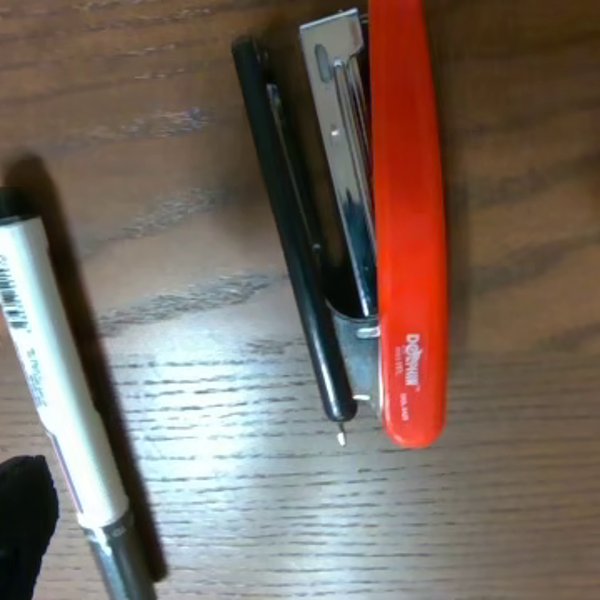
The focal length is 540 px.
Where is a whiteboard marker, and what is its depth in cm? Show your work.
Position in the image: (9, 230)
Edge pixels: (35, 405), (87, 388)
Apparent size = √((87 - 35)² + (405 - 388)²) = 55 px
True size ≈ 1.4 cm
Depth = focal length × true size / apparent size = 540 × 1.4 / 55 = 13.7 cm
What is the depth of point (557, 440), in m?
0.15
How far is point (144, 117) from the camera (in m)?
0.14
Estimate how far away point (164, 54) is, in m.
0.13
